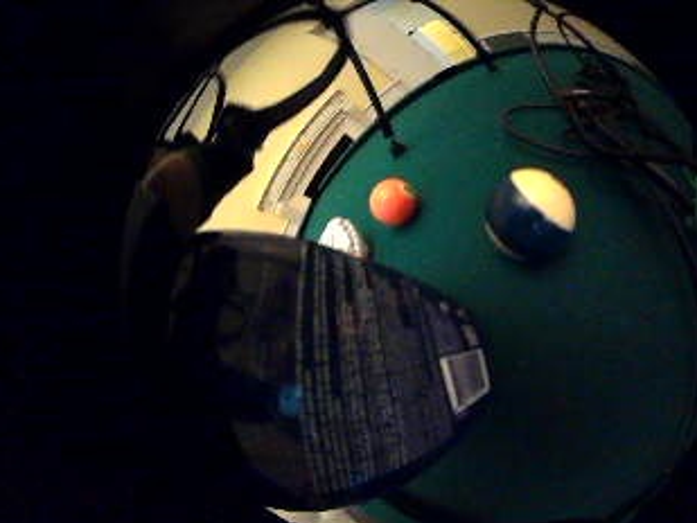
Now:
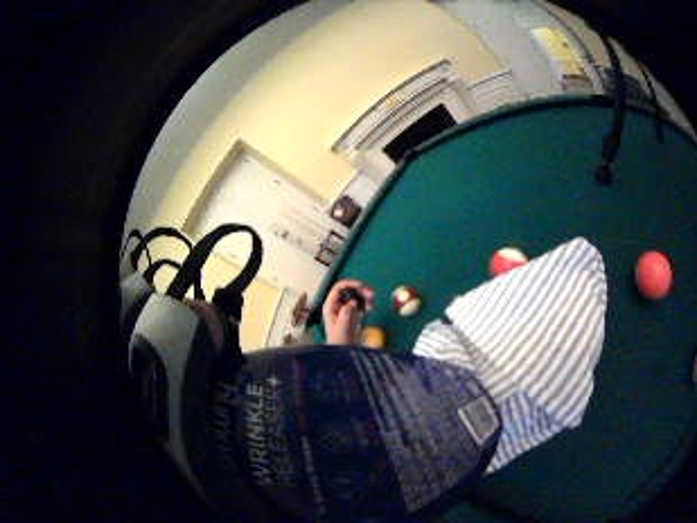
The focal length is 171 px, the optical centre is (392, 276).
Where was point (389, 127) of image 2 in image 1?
[304, 169]
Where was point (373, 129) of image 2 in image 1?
[290, 177]
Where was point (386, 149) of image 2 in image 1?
[307, 191]
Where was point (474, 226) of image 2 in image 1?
hidden
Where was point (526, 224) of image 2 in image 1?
hidden
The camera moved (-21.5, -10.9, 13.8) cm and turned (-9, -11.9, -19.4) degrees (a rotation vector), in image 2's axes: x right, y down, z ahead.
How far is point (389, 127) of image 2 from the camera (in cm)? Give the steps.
Match in image 1: (304, 169)
Lens distortion: too large to triangulate
Depth ~ 195.5 cm
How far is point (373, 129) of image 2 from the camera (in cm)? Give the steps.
Match in image 1: (290, 177)
Lens distortion: too large to triangulate
Depth ~ 195.8 cm
